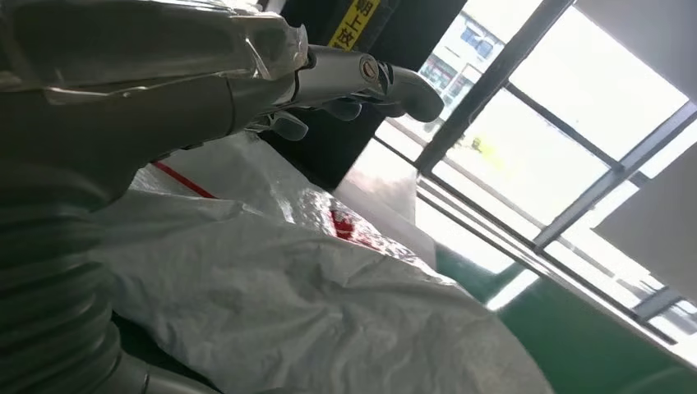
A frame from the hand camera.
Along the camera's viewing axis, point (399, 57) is 32 cm out.
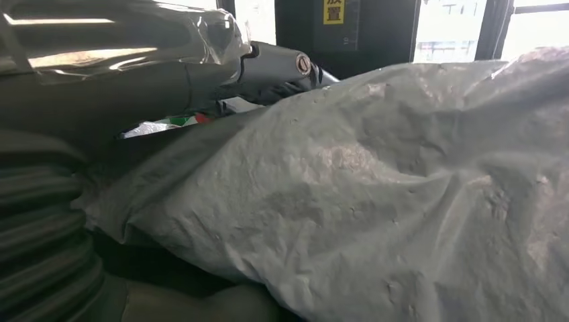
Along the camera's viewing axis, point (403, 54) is 27 cm out.
